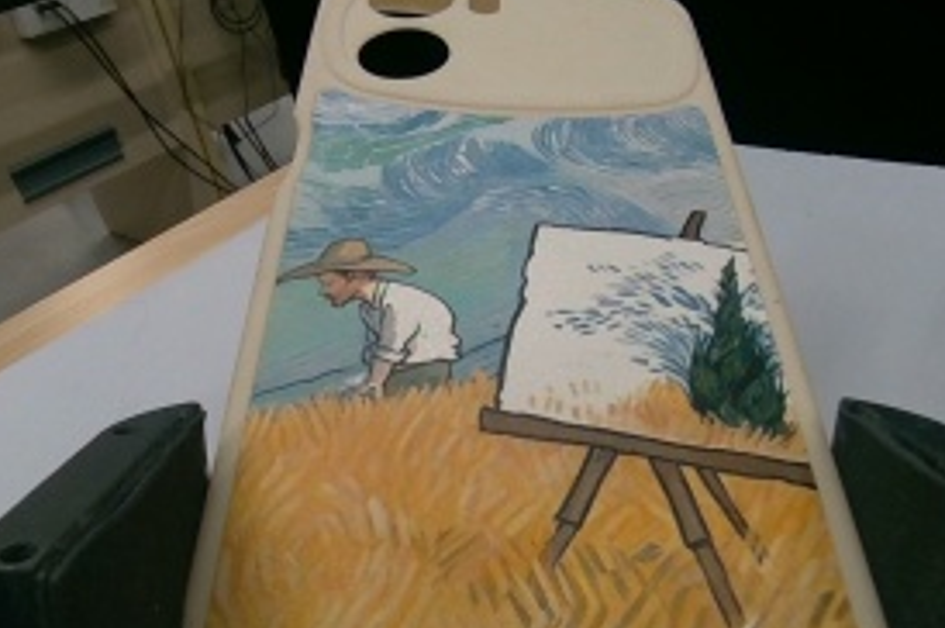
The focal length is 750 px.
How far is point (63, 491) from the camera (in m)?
0.07
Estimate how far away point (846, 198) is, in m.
0.37
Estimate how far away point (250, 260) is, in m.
0.42
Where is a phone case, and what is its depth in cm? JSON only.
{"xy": [532, 598], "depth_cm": 7.8}
